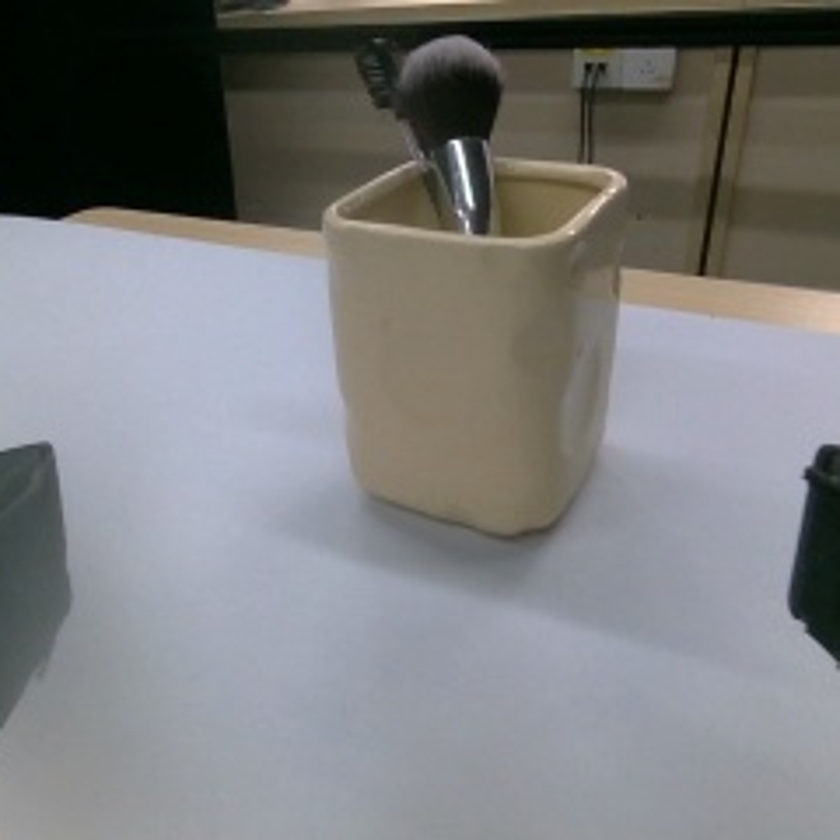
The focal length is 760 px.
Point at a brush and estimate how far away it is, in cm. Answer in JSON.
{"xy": [449, 82], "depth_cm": 25.4}
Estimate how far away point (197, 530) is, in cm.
28.3
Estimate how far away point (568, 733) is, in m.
0.199
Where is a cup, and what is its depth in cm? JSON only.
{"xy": [474, 351], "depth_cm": 22.2}
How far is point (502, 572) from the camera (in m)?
0.251
